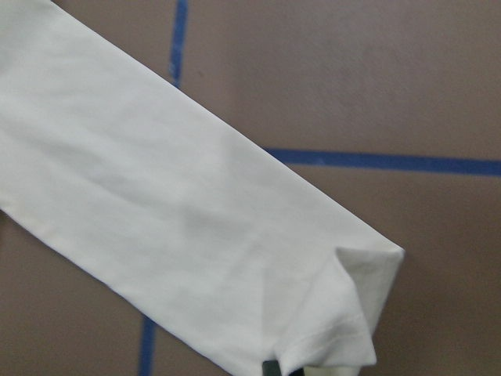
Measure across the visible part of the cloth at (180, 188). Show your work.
Actual size ≈ 14.0 cm
Endpoints: (111, 287), (226, 125)
Apparent size = √((226 − 111)² + (287 − 125)²) = 199 px
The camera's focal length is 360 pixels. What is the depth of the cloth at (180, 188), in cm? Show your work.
Depth = focal length × actual size ÷ apparent size = 360 × 14.0 ÷ 199 = 25.3 cm
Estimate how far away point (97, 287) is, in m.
0.260
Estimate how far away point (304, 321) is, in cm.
18.0
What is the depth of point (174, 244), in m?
0.250
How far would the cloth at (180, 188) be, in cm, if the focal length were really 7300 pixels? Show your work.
Depth = focal length × actual size ÷ apparent size = 7300 × 14.0 ÷ 199 = 513.6 cm
